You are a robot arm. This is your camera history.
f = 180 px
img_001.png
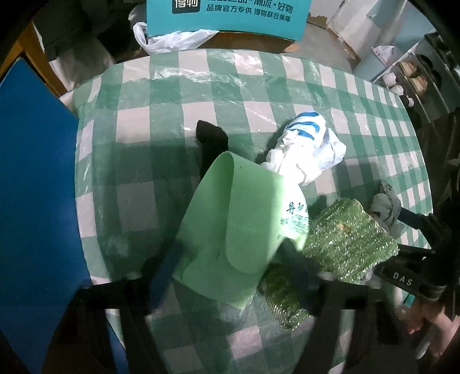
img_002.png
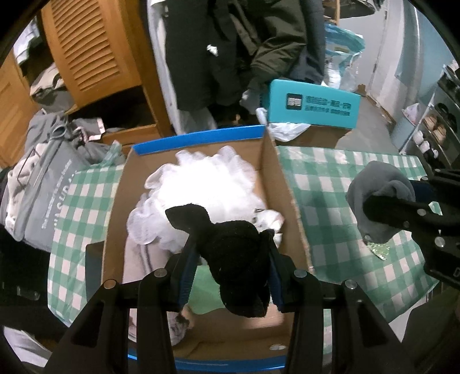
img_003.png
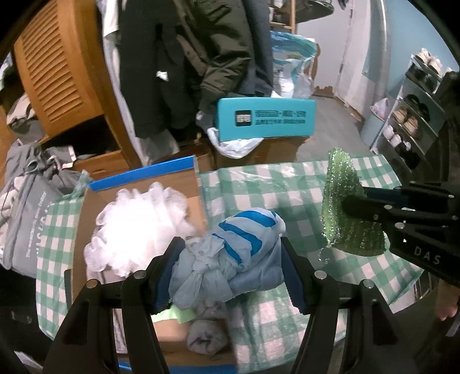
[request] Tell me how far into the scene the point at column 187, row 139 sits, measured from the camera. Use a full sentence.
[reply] From the viewpoint of this photo, the point at column 187, row 139 is 85.2 centimetres away.
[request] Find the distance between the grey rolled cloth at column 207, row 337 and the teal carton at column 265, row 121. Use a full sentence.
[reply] The distance separating the grey rolled cloth at column 207, row 337 and the teal carton at column 265, row 121 is roughly 55.6 centimetres.
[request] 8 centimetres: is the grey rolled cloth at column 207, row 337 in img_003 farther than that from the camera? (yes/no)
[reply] Yes.
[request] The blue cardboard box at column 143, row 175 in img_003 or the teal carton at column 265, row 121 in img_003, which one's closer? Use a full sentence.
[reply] The nearer to the camera, of the teal carton at column 265, row 121 in img_003 and the blue cardboard box at column 143, row 175 in img_003, is the blue cardboard box.
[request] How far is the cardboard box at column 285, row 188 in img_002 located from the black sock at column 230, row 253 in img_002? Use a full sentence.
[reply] Measured point to point, the cardboard box at column 285, row 188 in img_002 and the black sock at column 230, row 253 in img_002 are 12.8 centimetres apart.
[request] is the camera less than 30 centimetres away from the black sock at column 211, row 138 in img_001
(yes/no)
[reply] Yes.
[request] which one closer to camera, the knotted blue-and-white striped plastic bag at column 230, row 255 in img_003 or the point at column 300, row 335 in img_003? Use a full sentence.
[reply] Out of the knotted blue-and-white striped plastic bag at column 230, row 255 in img_003 and the point at column 300, row 335 in img_003, closest to the camera is the knotted blue-and-white striped plastic bag at column 230, row 255 in img_003.
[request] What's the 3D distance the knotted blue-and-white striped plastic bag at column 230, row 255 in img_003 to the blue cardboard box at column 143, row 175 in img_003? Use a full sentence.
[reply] The knotted blue-and-white striped plastic bag at column 230, row 255 in img_003 and the blue cardboard box at column 143, row 175 in img_003 sit about 24.5 centimetres from each other.
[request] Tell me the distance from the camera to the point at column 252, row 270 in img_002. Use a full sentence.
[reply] The point at column 252, row 270 in img_002 has a depth from the camera of 9.0 centimetres.
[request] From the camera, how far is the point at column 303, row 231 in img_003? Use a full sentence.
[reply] The camera depth at the point at column 303, row 231 in img_003 is 32.5 centimetres.
